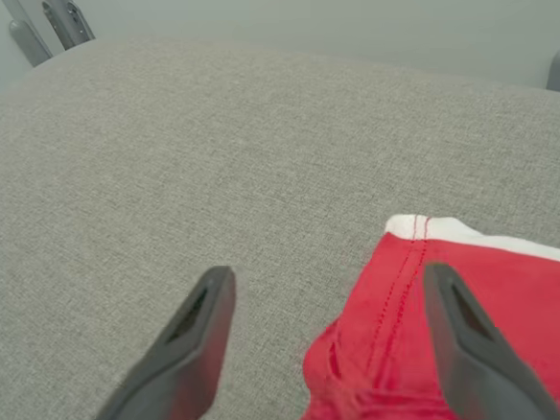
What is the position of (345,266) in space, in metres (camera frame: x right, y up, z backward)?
(0.033, -0.027, -0.227)

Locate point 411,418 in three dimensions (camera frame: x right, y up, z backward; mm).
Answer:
(35, -55, -119)

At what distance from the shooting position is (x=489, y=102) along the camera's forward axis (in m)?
0.309

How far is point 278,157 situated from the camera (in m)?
0.300

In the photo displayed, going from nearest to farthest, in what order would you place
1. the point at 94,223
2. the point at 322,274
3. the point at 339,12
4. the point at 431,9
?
the point at 322,274 → the point at 94,223 → the point at 431,9 → the point at 339,12

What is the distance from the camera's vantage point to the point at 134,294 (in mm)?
248

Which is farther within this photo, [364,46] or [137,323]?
[364,46]

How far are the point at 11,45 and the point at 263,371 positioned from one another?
3.726ft

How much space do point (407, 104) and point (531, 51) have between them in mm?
369

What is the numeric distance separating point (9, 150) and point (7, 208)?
8.2 cm

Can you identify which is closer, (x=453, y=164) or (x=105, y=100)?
(x=453, y=164)

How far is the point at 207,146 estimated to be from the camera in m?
0.327

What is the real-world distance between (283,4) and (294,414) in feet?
2.319

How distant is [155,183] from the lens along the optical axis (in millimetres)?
310

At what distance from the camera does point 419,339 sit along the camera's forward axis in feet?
0.454

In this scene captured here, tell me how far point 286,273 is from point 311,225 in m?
0.033

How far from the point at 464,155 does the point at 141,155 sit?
21.4 centimetres

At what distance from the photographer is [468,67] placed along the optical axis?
25.29 inches

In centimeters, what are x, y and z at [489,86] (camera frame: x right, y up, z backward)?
(14.7, 8.6, -32.5)

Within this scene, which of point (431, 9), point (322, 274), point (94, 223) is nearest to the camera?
point (322, 274)

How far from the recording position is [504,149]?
0.266 meters

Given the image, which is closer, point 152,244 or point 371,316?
point 371,316

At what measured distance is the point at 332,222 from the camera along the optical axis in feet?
0.817
